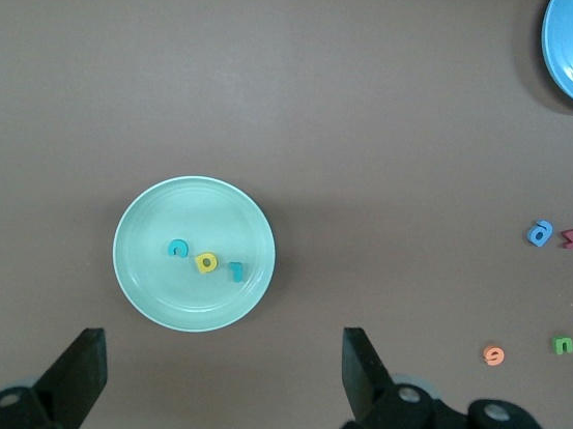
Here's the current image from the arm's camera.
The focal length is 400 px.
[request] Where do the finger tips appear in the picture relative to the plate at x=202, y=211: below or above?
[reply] The finger tips appear below the plate at x=202, y=211 in the picture.
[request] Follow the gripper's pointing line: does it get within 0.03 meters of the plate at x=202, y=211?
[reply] no
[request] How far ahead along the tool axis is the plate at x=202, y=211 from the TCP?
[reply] 0.343 meters more.
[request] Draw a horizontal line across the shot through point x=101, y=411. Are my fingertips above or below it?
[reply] The fingertips appear above point x=101, y=411 in the shot.
